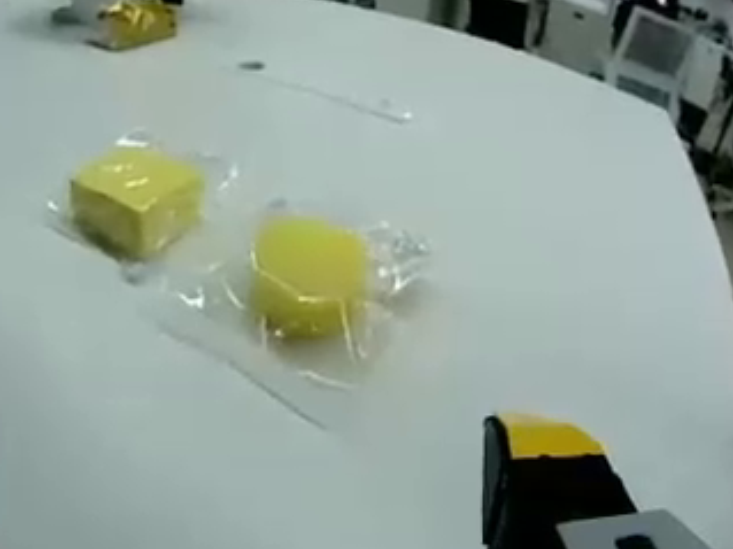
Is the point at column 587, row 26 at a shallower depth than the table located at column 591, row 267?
no
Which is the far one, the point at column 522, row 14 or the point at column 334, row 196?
the point at column 522, row 14
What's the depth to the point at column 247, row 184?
41.9 cm
